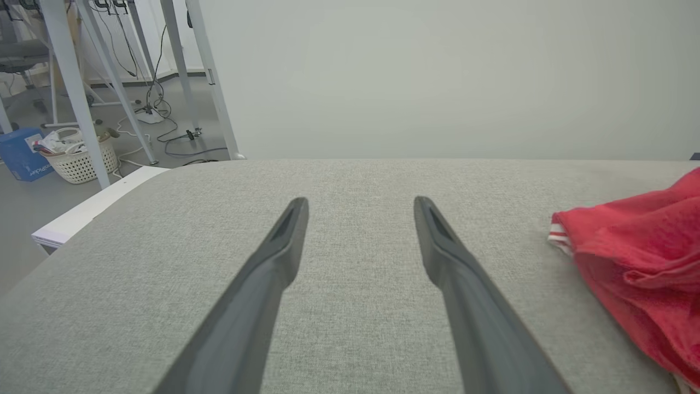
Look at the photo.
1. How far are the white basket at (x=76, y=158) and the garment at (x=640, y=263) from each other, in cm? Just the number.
163.1
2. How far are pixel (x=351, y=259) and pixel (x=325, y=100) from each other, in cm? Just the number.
45.3
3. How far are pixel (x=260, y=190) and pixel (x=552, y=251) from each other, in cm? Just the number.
33.0
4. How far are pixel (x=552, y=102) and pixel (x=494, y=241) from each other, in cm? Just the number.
47.9
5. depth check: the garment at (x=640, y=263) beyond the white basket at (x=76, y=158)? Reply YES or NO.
NO.
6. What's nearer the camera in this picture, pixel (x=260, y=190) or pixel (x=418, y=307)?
pixel (x=418, y=307)
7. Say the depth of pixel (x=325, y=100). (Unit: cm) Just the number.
60.8
